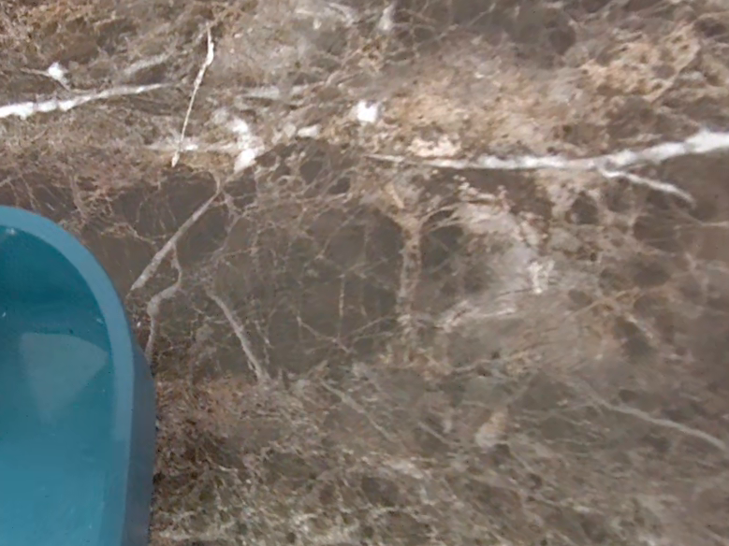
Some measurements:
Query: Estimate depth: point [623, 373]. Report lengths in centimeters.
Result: About 22.3cm.
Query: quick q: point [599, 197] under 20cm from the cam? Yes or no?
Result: No
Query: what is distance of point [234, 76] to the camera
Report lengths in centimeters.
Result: Close to 24.9cm.
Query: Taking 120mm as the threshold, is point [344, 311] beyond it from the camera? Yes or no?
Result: Yes
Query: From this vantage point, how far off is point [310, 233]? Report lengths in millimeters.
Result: About 231mm from the camera.
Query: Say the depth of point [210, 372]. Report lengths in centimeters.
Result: It's about 21.5cm away.
